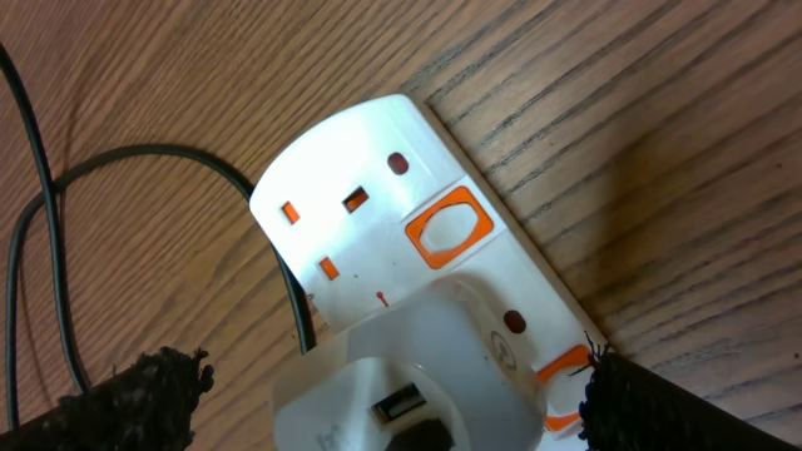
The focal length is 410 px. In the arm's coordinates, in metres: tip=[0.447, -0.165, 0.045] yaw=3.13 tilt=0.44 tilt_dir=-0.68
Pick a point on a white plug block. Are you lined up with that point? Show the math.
White plug block: pixel (439, 318)
Going straight down, the gripper lands at: (396, 373)
Offset right in the image ≈ 0.010 m
Offset up in the image ≈ 0.015 m
Image right, in the arm's axes = (cos(yaw), sin(yaw)) = (cos(3.13), sin(3.13)) = (-1.000, 0.012)
Image up, in the arm's axes = (-sin(yaw), cos(yaw)) = (-0.012, -1.000)
Move = offset right × image right + offset up × image up = 0.010 × (-1.000, 0.012) + 0.015 × (-0.012, -1.000) = (-0.010, -0.015) m
Target = tip + move = (0.447, -0.165) + (-0.010, -0.015) = (0.437, -0.180) m
Distance to move = √((-0.010)² + (-0.015)²) = 0.018 m
Lined up (within 0.02 m)? 0.018 < 0.02, so yes
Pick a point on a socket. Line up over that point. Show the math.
Socket: pixel (365, 164)
Going straight down, the gripper lands at: (396, 373)
Offset right in the image ≈ -0.020 m
Offset up in the image ≈ 0.048 m
Image right, in the arm's axes = (cos(yaw), sin(yaw)) = (cos(3.13), sin(3.13)) = (-1.000, 0.012)
Image up, in the arm's axes = (-sin(yaw), cos(yaw)) = (-0.012, -1.000)
Move = offset right × image right + offset up × image up = -0.020 × (-1.000, 0.012) + 0.048 × (-0.012, -1.000) = (0.019, -0.048) m
Target = tip + move = (0.447, -0.165) + (0.019, -0.048) = (0.466, -0.213) m
Distance to move = √(0.019² + (-0.048)²) = 0.052 m
Lined up before moving (within 0.02 m)? 0.052 ≥ 0.02, so no
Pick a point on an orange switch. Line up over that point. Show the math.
Orange switch: pixel (441, 228)
Going straight down, the gripper lands at: (396, 373)
Offset right in the image ≈ 0.004 m
Offset up in the image ≈ 0.030 m
Image right, in the arm's axes = (cos(yaw), sin(yaw)) = (cos(3.13), sin(3.13)) = (-1.000, 0.012)
Image up, in the arm's axes = (-sin(yaw), cos(yaw)) = (-0.012, -1.000)
Move = offset right × image right + offset up × image up = 0.004 × (-1.000, 0.012) + 0.030 × (-0.012, -1.000) = (-0.004, -0.030) m
Target = tip + move = (0.447, -0.165) + (-0.004, -0.030) = (0.443, -0.195) m
Distance to move = √((-0.004)² + (-0.030)²) = 0.030 m
Lined up before moving (within 0.02 m)? 0.030 ≥ 0.02, so no
